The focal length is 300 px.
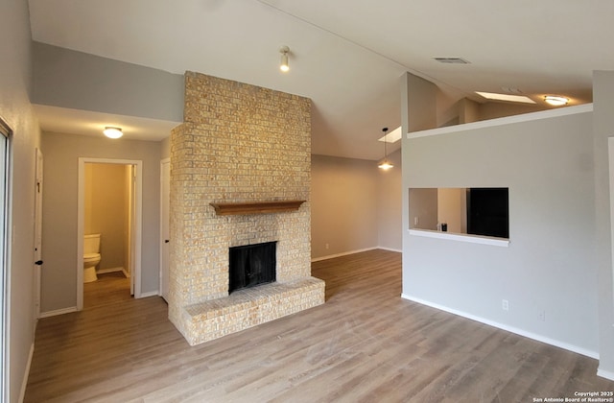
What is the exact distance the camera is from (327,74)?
4238 millimetres

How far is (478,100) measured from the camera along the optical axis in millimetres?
6238

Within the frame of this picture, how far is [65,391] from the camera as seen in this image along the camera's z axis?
252cm

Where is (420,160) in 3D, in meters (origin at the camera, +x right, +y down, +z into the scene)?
(1.72, -0.62, 4.49)

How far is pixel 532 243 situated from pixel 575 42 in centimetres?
209

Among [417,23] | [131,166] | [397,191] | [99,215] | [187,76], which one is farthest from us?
[397,191]

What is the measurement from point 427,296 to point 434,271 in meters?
0.42

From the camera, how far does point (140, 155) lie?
475 centimetres

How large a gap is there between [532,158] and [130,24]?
444cm

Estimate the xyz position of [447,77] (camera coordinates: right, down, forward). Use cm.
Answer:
(212, -187, 447)

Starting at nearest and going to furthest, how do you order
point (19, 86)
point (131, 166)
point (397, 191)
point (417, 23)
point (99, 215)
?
1. point (19, 86)
2. point (417, 23)
3. point (131, 166)
4. point (99, 215)
5. point (397, 191)

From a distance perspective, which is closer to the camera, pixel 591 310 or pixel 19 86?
pixel 19 86

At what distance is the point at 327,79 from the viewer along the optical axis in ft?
14.2

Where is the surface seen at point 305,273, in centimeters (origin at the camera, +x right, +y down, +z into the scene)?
(-2, 113, 462)

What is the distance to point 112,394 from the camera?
2463mm

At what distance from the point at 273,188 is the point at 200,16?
7.21ft

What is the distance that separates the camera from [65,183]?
13.7 feet

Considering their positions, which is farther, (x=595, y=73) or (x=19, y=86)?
(x=595, y=73)

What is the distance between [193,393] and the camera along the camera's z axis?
2471mm

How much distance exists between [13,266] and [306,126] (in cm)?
368

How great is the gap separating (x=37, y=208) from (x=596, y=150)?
19.9 feet

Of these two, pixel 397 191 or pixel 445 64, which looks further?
pixel 397 191

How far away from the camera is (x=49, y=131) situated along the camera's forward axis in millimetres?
4055
